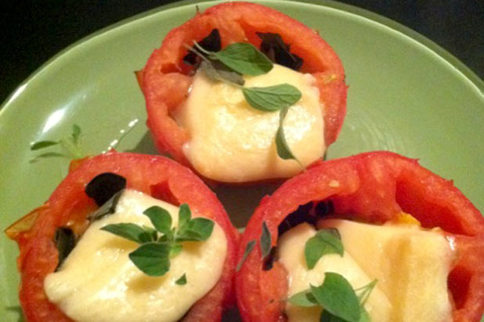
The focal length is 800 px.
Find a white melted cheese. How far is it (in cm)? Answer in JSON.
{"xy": [250, 129], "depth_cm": 26.2}
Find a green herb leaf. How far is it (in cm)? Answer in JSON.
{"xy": [244, 59], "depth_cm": 27.1}
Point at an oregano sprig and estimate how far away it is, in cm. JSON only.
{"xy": [254, 96], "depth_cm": 26.3}
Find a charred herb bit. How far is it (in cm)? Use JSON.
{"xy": [279, 51], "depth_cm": 28.2}
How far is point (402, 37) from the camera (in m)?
0.315
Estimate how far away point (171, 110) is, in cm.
28.0
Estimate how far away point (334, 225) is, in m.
0.251
